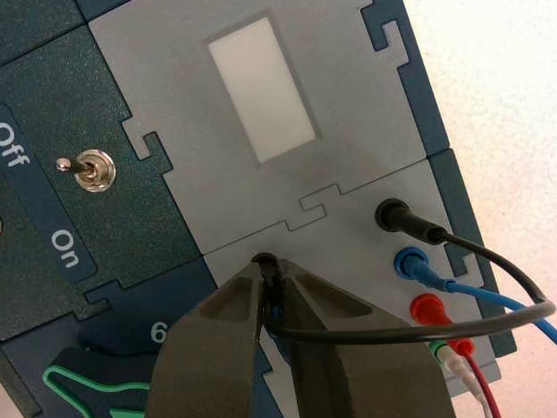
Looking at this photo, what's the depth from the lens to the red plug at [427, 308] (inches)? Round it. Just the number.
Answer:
7
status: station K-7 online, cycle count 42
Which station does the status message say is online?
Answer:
K-7
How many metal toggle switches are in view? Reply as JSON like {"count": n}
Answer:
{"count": 1}
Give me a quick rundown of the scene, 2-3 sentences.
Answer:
The camera looks down at a panel made of interlocking grey, dark green and blue puzzle-like pieces. A metal toggle switch with Off and On labels sits on the left, and there's a pale rectangle set into the grey piece at the top. Coloured plugs with wires are lined up on the right, and the gripper jaws reach in from the bottom.
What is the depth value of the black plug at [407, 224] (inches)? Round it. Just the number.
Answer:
5
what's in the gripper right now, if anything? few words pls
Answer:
a black plug with a black wire
